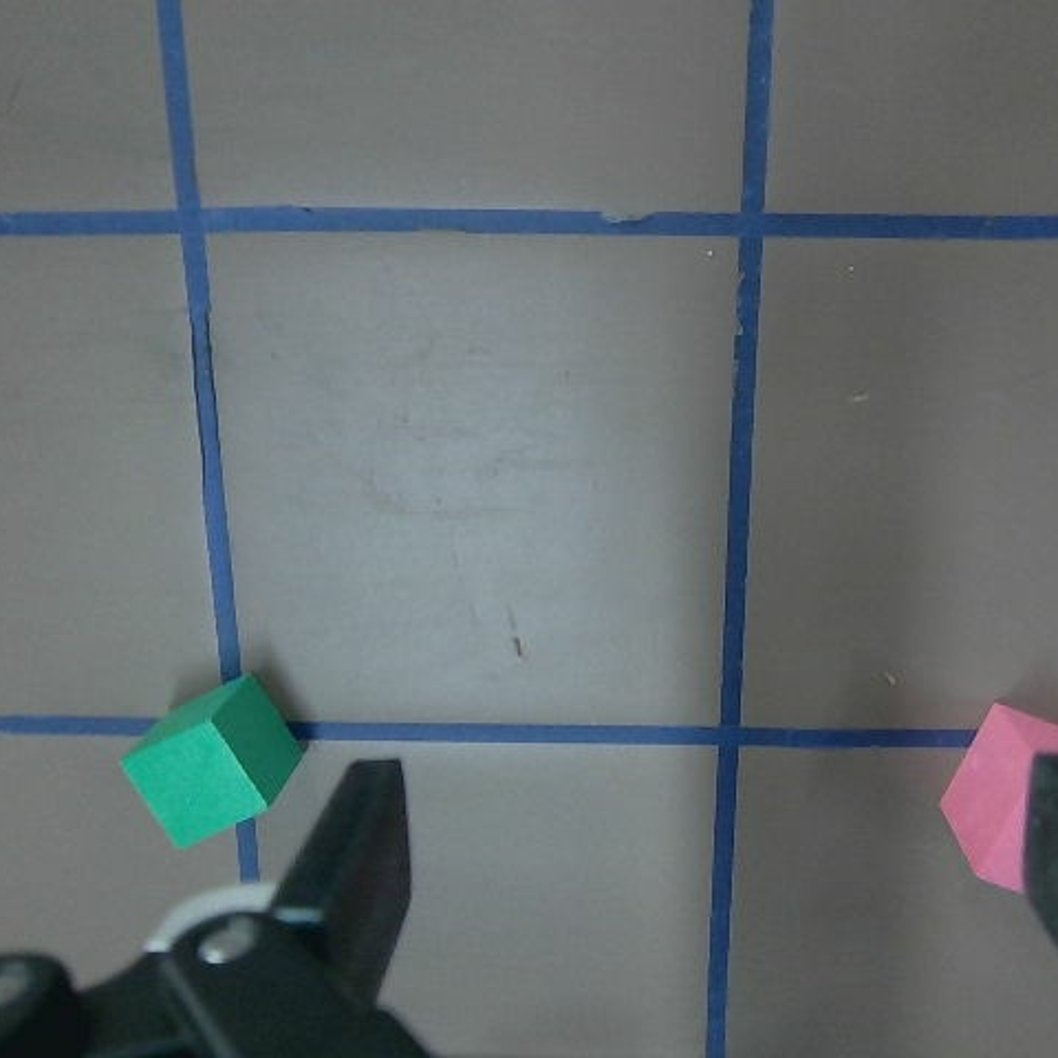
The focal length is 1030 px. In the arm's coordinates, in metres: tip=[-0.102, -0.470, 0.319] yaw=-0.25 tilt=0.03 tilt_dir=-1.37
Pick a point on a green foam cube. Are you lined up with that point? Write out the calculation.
Green foam cube: at (210, 757)
Spot straight below the gripper: (674, 454)
Error right in the image ≈ -0.203 m
Error up in the image ≈ -0.121 m
Image right, in the arm's axes = (cos(yaw), sin(yaw)) = (cos(-0.25), sin(-0.25)) = (0.969, -0.247)
Image up, in the arm's axes = (-sin(yaw), cos(yaw)) = (0.247, 0.969)
Move = error right · image right + error up · image up = -0.203 · (0.969, -0.247) + (-0.121) · (0.247, 0.969) = (-0.227, -0.067) m
Goal = tip + move = (-0.102, -0.470) + (-0.227, -0.067) = (-0.329, -0.537) m
Distance to move = √((-0.227)² + (-0.067)²) = 0.237 m
Lined up (within 0.02 m)? 0.237 ≥ 0.02, so no
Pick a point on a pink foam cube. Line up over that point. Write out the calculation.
Pink foam cube: at (992, 790)
Spot straight below the gripper: (674, 454)
Error right in the image ≈ 0.140 m
Error up in the image ≈ -0.149 m
Image right, in the arm's axes = (cos(yaw), sin(yaw)) = (cos(-0.25), sin(-0.25)) = (0.969, -0.247)
Image up, in the arm's axes = (-sin(yaw), cos(yaw)) = (0.247, 0.969)
Move = error right · image right + error up · image up = 0.140 · (0.969, -0.247) + (-0.149) · (0.247, 0.969) = (0.099, -0.179) m
Goal = tip + move = (-0.102, -0.470) + (0.099, -0.179) = (-0.003, -0.649) m
Distance to move = √(0.099² + (-0.179)²) = 0.205 m
Lined up before moving (within 0.02 m)? 0.205 ≥ 0.02, so no
